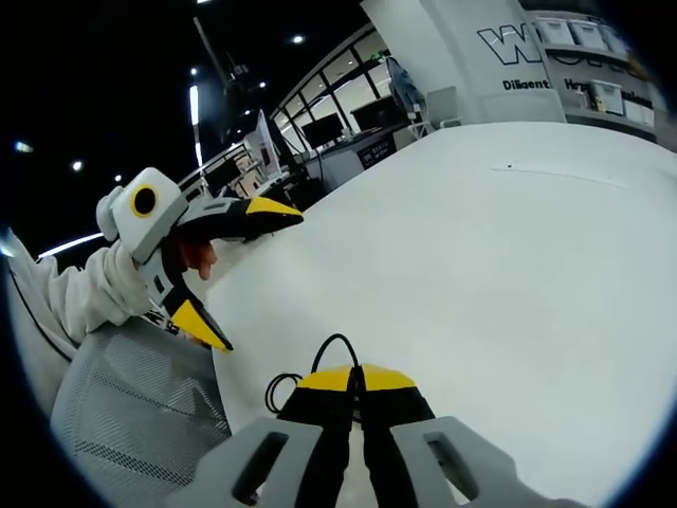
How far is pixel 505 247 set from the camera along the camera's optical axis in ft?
0.65

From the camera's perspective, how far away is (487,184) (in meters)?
0.31

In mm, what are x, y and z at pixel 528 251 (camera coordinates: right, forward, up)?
(185, 176, 9)

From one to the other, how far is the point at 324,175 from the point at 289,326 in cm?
256.7

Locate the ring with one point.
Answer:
[337, 338]

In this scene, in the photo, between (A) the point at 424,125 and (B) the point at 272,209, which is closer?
(B) the point at 272,209

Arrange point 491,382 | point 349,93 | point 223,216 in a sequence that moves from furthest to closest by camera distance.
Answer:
point 349,93
point 223,216
point 491,382

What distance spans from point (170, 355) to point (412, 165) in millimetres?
669

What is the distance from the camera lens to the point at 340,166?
227.3 centimetres

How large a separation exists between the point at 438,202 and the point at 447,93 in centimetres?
211.6

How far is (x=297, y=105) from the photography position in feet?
13.97

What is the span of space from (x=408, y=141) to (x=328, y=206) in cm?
210.8

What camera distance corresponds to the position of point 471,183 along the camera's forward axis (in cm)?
33.9

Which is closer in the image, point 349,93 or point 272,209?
point 272,209

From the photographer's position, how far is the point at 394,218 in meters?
0.36

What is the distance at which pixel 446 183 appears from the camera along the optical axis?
37.7 cm

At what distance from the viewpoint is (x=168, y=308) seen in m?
0.13

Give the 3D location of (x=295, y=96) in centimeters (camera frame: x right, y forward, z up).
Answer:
(-123.0, 408.2, 378.1)
